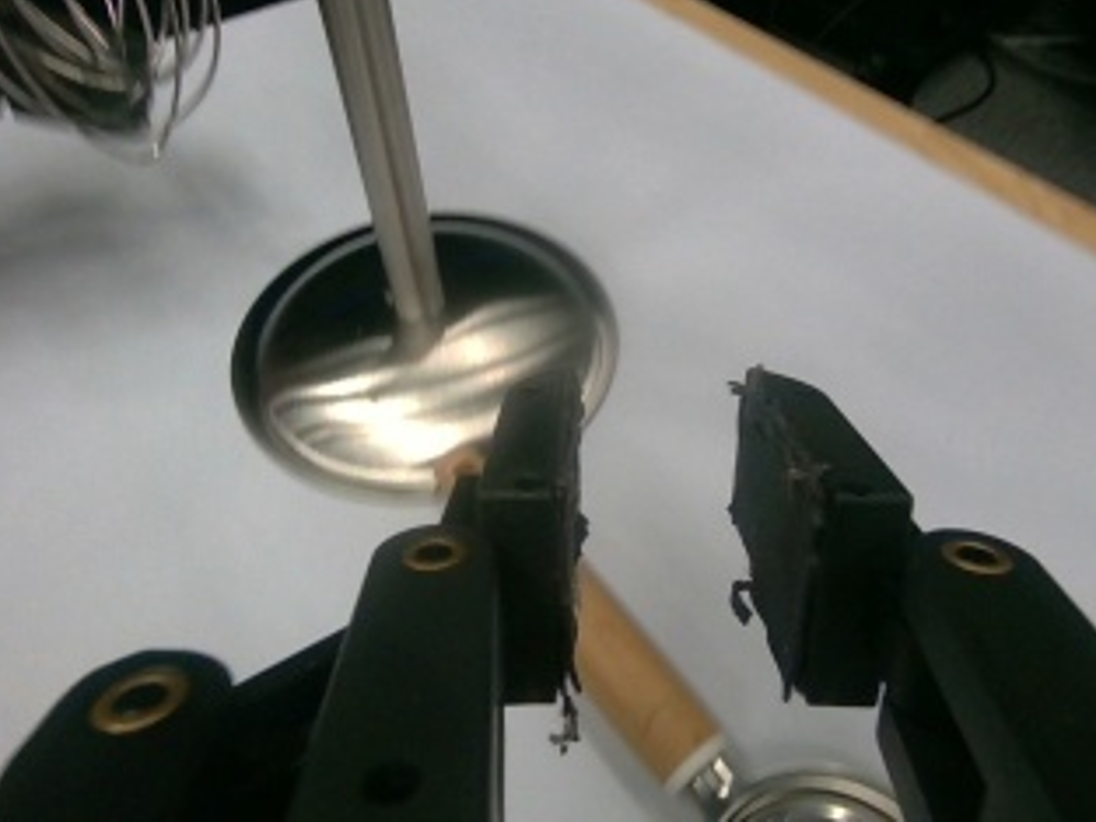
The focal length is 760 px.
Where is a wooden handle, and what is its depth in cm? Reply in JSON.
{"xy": [653, 708], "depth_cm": 19.7}
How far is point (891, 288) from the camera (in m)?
0.322
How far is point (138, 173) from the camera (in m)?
0.361
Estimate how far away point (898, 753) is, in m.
0.069
